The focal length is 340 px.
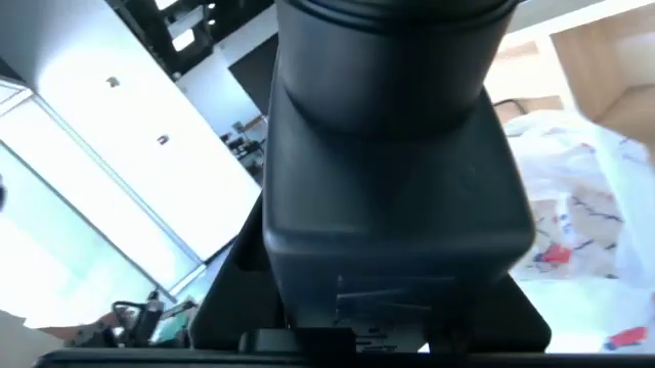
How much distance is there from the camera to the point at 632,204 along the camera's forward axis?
258 mm

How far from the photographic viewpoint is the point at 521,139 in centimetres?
41.1

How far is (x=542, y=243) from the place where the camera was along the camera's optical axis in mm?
327

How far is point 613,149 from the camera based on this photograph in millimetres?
280

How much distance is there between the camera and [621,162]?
0.895 ft

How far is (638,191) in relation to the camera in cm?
25.8

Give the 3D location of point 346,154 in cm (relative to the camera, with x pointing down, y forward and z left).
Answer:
(-0.5, 5.9, -0.3)

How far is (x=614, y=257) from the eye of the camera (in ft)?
0.891

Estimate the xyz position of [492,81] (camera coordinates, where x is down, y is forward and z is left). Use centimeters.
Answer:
(-21.9, 72.6, -36.1)

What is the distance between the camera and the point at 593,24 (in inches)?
17.71

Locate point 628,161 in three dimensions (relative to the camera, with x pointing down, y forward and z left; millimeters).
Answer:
(-17, 271, -247)

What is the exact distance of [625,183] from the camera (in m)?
0.265
